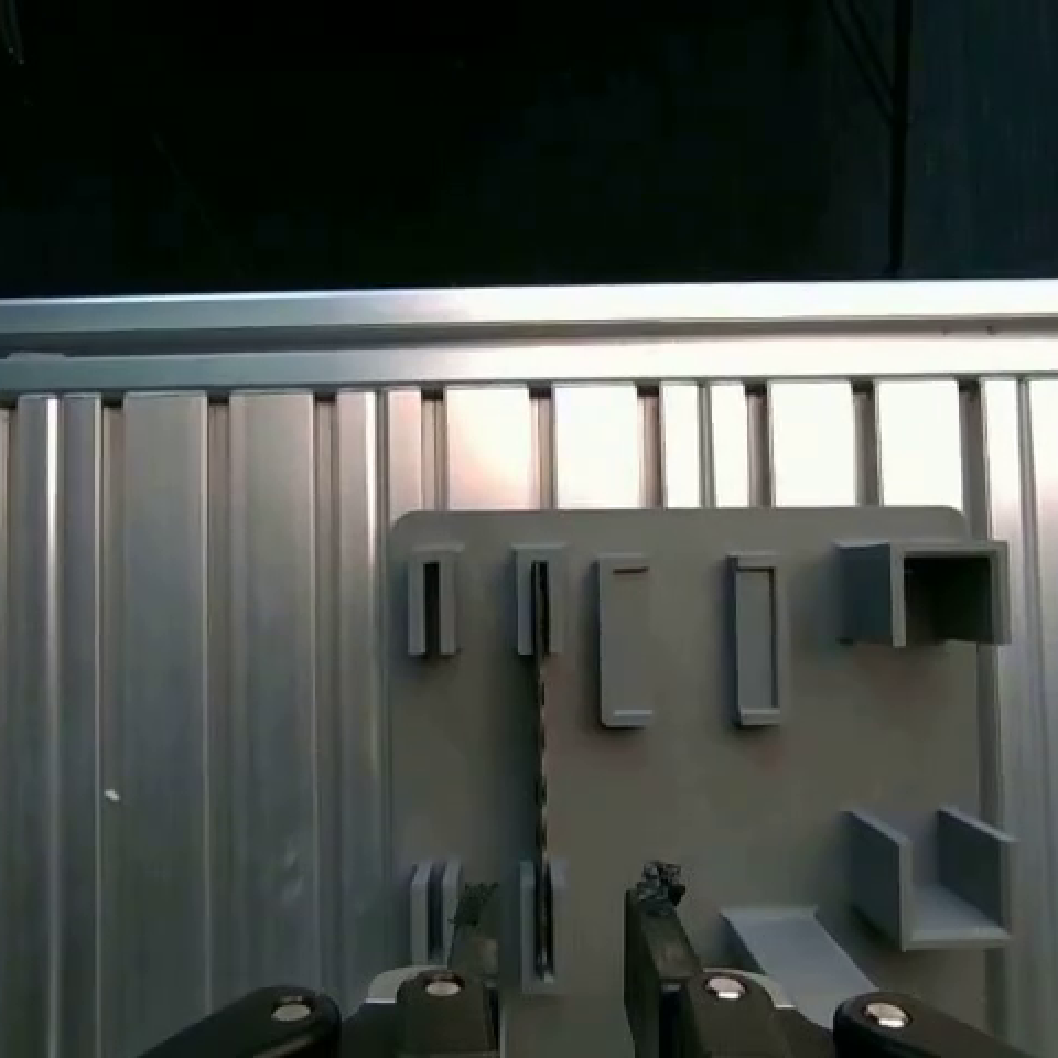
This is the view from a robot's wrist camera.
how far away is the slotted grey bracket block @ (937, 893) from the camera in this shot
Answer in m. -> ~0.294 m
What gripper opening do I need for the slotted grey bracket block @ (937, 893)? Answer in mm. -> ~50 mm
